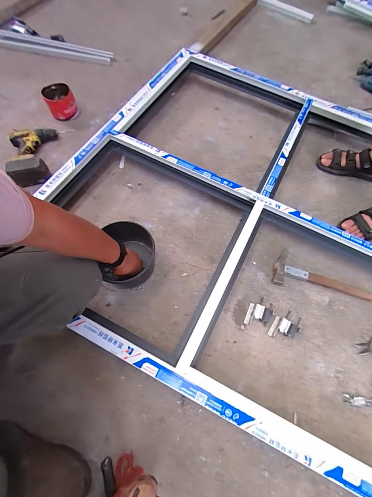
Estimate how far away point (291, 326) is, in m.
0.692
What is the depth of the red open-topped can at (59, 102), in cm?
100.4
